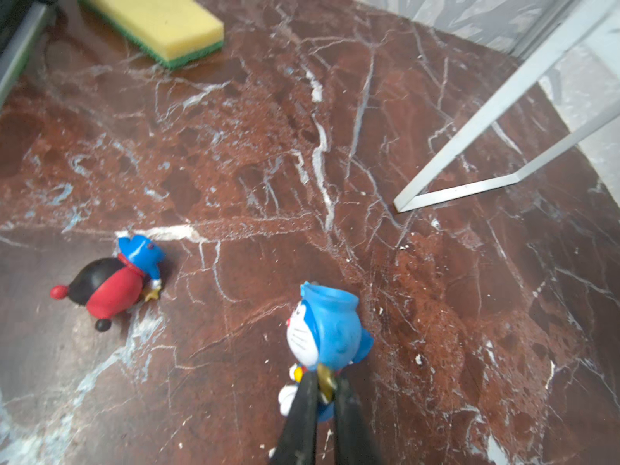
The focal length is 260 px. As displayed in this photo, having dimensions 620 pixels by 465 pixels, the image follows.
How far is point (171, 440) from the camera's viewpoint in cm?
14.0

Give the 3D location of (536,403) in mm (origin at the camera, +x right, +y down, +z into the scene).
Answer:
(185, 130, 203)

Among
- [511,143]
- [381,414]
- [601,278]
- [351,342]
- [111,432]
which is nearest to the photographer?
[351,342]

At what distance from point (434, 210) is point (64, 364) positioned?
0.971ft

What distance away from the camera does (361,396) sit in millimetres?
172

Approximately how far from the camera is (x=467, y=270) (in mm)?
242

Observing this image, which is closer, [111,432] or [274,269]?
[111,432]

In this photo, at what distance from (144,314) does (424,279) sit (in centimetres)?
20.9

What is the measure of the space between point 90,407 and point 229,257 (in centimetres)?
10.0

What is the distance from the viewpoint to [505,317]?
0.756 ft

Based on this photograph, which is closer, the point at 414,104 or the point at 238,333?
the point at 238,333

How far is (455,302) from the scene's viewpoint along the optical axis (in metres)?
0.223

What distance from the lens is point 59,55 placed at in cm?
22.1

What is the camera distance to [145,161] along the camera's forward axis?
0.664 feet

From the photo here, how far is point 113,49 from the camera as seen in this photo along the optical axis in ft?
0.785

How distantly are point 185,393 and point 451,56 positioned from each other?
0.545 m

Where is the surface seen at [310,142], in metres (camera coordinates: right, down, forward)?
(0.001, -0.082, 0.256)

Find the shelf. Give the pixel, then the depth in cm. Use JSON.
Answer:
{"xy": [619, 60], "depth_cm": 10.7}
